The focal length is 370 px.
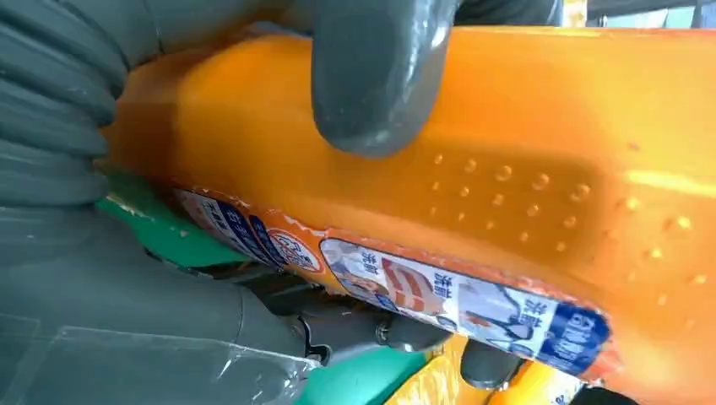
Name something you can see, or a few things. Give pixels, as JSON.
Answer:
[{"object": "bottle", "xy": [549, 143]}]

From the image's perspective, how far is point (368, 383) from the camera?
1.112 ft

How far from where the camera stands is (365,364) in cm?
32.9

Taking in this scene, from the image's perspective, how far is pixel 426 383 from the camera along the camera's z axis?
38.9cm

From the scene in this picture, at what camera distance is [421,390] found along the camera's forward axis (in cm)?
38.7
